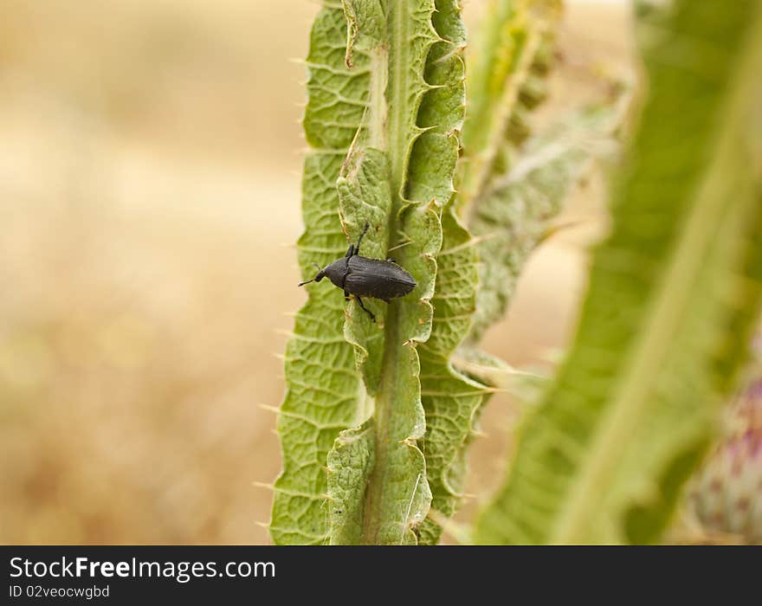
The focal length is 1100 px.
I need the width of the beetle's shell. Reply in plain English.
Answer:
A grasp on the beetle's shell requires a jaw opening of about 0.2 in.
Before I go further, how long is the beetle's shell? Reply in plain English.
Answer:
The actual length of the beetle's shell is close to 0.4 in.
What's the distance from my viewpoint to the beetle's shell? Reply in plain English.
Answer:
The beetle's shell has a depth from the camera of 6.1 in.
